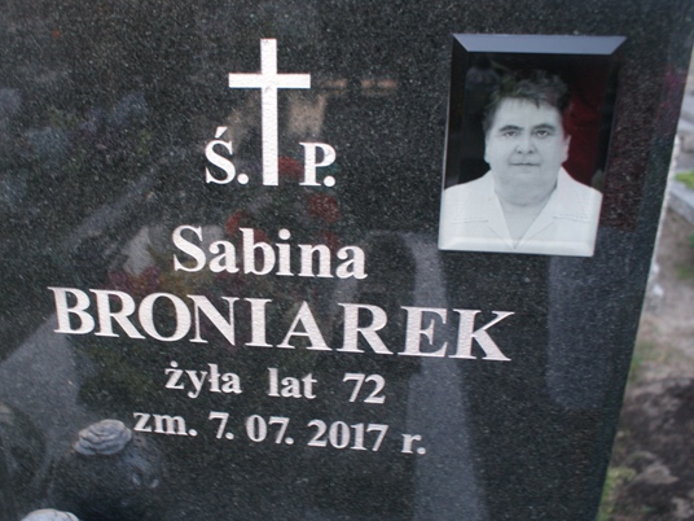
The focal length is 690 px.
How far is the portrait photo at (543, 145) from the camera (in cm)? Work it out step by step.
Edges: (531, 35), (531, 254)
Real size ≈ 18.2 cm
Apparent size = 254 − 35 = 219 px
Distance = focal length × real size / apparent size = 690 × 18.2 / 219 = 57.3 cm
